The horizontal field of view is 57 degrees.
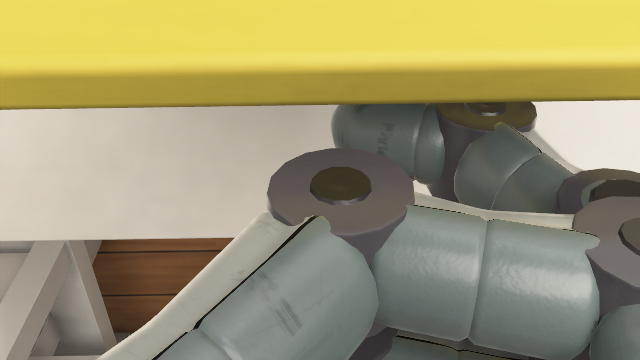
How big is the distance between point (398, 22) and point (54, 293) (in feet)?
3.213

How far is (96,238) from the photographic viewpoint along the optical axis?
32.3 cm

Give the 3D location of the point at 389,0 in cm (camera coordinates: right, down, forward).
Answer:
(0.9, -2.2, 7.3)

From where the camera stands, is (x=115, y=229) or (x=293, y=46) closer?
(x=293, y=46)

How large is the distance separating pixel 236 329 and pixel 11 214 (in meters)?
0.303

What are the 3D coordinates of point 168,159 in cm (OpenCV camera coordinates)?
(-7.5, -1.0, 29.3)

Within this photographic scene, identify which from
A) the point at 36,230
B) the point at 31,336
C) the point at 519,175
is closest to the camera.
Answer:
the point at 519,175

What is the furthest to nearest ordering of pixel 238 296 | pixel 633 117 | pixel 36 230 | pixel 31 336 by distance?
1. pixel 31 336
2. pixel 36 230
3. pixel 633 117
4. pixel 238 296

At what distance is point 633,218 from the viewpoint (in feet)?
0.215

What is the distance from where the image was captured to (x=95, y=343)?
1124 millimetres

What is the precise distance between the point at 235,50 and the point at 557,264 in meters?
0.042

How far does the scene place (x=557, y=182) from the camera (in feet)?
0.292

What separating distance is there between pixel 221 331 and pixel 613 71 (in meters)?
0.052

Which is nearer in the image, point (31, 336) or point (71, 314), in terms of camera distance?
point (31, 336)

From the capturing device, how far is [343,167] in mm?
72

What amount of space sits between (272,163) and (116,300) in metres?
1.278

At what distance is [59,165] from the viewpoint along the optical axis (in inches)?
11.59

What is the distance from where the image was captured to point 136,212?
31.2cm

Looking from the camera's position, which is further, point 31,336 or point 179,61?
point 31,336

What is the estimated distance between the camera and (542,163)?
0.303 feet

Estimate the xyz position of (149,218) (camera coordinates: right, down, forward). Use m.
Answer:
(-0.091, 0.020, 0.315)

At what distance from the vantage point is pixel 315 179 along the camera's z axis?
0.070 metres

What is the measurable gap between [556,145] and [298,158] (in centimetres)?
24.7
